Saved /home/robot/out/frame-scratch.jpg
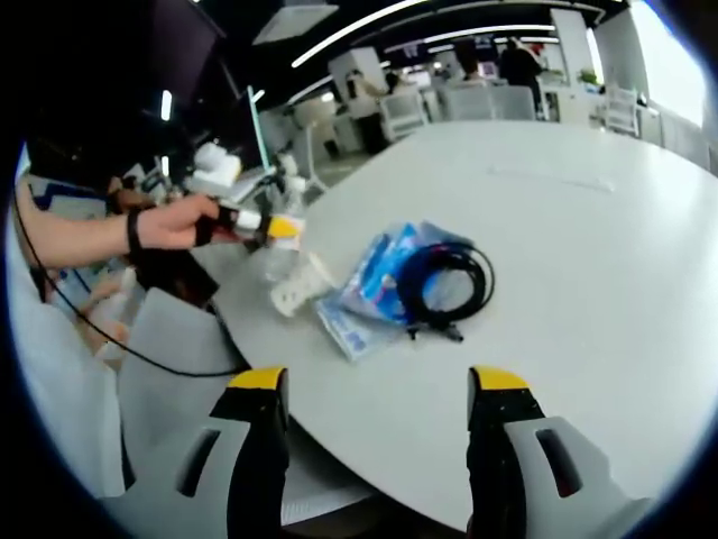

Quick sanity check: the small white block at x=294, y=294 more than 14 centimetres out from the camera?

Yes

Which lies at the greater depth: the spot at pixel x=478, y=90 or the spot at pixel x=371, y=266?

The spot at pixel x=478, y=90

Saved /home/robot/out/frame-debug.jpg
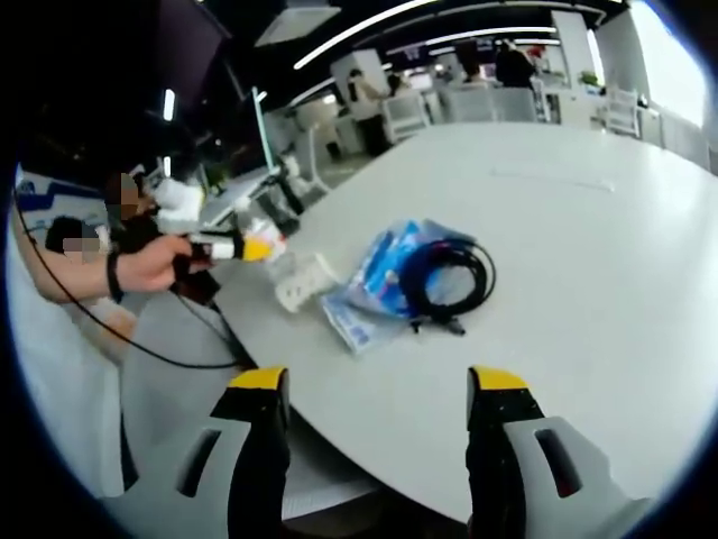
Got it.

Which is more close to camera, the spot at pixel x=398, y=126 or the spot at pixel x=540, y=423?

The spot at pixel x=540, y=423

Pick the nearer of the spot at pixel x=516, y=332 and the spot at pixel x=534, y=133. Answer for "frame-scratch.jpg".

The spot at pixel x=516, y=332

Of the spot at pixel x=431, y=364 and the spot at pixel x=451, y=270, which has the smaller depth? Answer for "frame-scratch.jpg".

The spot at pixel x=431, y=364

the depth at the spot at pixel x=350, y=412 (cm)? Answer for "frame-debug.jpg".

Approximately 20.2 centimetres

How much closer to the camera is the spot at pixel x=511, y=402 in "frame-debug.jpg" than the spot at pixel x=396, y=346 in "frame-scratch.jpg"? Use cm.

17.7 centimetres

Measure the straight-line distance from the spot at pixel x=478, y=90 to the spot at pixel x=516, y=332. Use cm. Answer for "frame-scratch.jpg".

Approximately 115.2 centimetres

